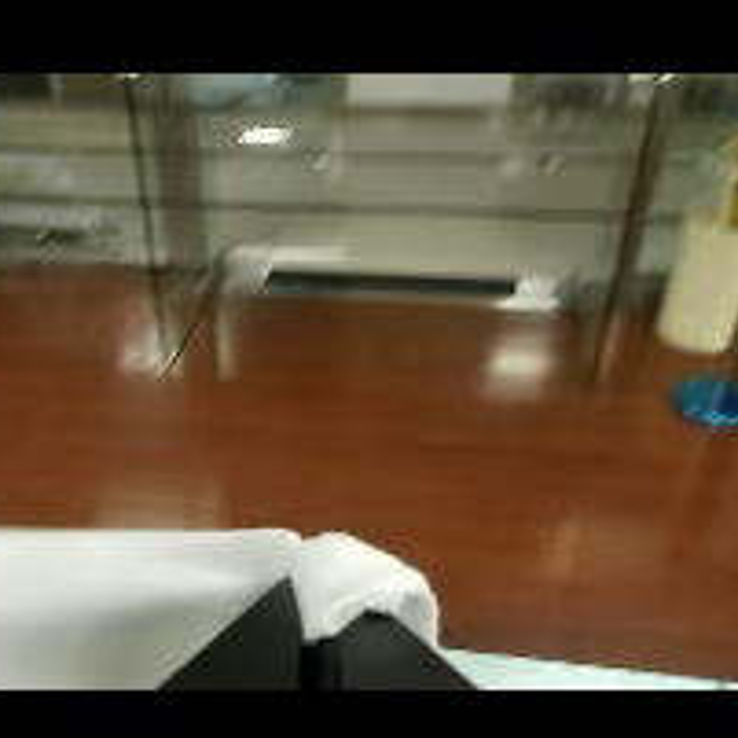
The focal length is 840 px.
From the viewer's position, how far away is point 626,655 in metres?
0.877

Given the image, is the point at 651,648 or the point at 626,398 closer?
the point at 651,648

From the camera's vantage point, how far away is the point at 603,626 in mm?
909

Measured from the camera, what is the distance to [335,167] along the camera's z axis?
145.2cm

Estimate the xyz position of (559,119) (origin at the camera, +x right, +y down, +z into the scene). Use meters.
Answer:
(0.290, -0.381, 1.347)

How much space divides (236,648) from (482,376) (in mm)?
1183

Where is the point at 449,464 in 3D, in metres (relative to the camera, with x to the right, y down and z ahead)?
(0.108, 0.128, 1.131)

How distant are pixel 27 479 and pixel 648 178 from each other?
3.201 feet

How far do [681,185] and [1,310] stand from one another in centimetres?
114.2

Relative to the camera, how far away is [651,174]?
4.207 feet

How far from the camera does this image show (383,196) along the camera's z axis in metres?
1.471

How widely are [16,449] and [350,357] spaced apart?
0.522m

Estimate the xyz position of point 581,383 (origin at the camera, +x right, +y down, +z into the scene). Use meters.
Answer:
(0.319, 0.023, 1.295)

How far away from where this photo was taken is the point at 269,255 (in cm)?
156.1

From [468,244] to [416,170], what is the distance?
0.158 metres

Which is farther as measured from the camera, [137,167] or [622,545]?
[137,167]

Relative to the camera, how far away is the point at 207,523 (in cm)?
102.1

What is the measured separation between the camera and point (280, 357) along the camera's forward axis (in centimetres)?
134.1

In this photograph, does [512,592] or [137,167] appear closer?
[512,592]

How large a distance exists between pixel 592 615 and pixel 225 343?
72.9 cm

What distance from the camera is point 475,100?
4.437ft
